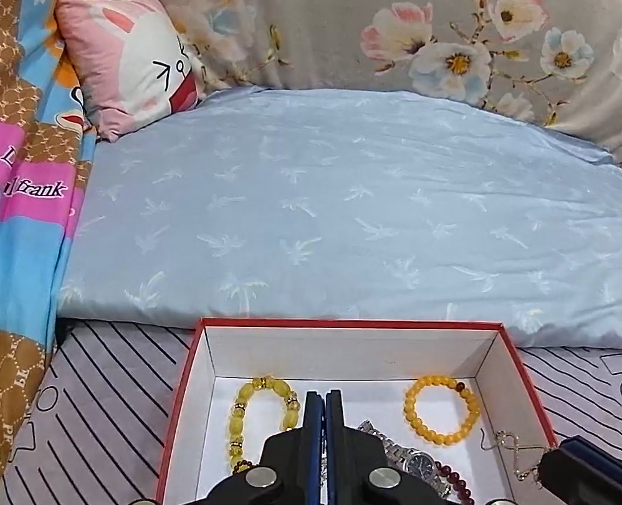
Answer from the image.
Looking at this photo, is the red box @ [507, 388] farther from the camera than pixel [141, 287]?
No.
depth from camera for pixel [508, 395]
In millimeters, please. Just the number.
242
Work out how far pixel [162, 174] is from the camera's viewpoint. In millimeters, please. Just the number.
524
Along the optical axis, what's the offset from pixel [441, 479] to pixel [294, 164], in millimeters? Just the number.
347
